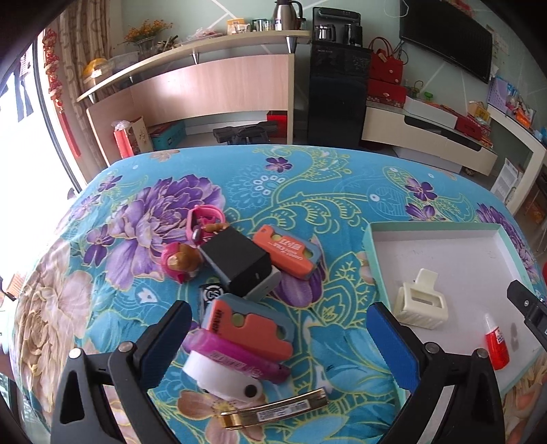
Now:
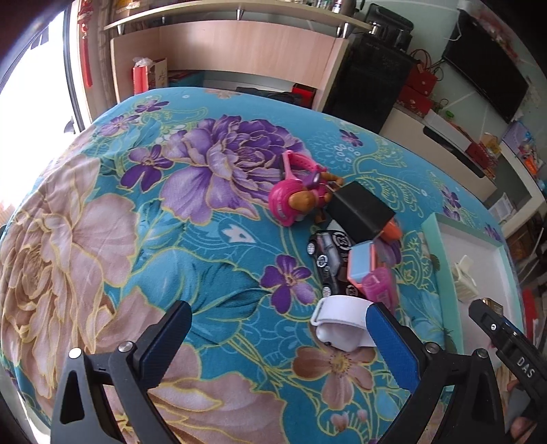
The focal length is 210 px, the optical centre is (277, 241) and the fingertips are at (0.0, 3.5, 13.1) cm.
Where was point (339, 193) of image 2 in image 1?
[203, 248]
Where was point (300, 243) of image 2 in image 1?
[192, 297]
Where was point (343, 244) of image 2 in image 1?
[212, 297]
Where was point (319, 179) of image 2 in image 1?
[200, 234]
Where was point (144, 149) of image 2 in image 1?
[96, 230]
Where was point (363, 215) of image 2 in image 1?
[219, 268]
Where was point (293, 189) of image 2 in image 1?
[170, 252]
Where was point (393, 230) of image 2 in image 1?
[298, 264]
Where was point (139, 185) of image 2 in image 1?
[94, 262]
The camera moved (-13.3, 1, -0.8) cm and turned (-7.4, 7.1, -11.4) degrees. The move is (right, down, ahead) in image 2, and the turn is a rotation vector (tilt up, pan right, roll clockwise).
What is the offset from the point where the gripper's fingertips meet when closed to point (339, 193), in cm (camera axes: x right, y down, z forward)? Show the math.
Match in image 1: (203, 248)
Lens distortion: small
Corrected for the turn = (203, 248) rotated by (7.4, -7.1, 11.4) degrees = (174, 202)
Shift in x = 174 - 339 = -165 px
Pixels from centre = 174 - 277 = -103 px
Depth = (focal length × move right - pixels from centre × move ahead) / shift = (210 × (-13.3) - (-103) × (-0.8)) / (-165) = (-2793 - 82.4) / (-165) = -2875.4 / (-165) = 17.4 cm
Right of the camera ≈ 5.4 cm
Down from the camera ≈ -4.2 cm
Offset = (right, down, depth) - fingertips = (5.4, -4.2, 17.4) - (0.0, 3.5, 13.1) = (5.4, -7.7, 4.3) cm
Between the fingers? no
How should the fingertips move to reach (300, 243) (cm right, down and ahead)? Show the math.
Match in image 1: (192, 297)
Lens distortion: small
Corrected for the turn = (192, 297) rotated by (7.4, -7.1, 11.4) degrees = (155, 250)
Shift in x = 155 - 300 = -145 px
Pixels from centre = 155 - 277 = -122 px
Depth = (focal length × move right - pixels from centre × move ahead) / shift = (210 × (-13.3) - (-122) × (-0.8)) / (-145) = (-2793 - 97.6) / (-145) = -2890.6 / (-145) = 19.9 cm
Right of the camera = (x - centre x) × depth / focal length = (300 - 277) × 19.9 / 210 = 2.2 cm
Down from the camera = (y - centre y) × depth / focal length = (243 - 241) × 19.9 / 210 = 0.2 cm
Offset = (right, down, depth) - fingertips = (2.2, 0.2, 19.9) - (0.0, 3.5, 13.1) = (2.2, -3.3, 6.8) cm
Between the fingers? no
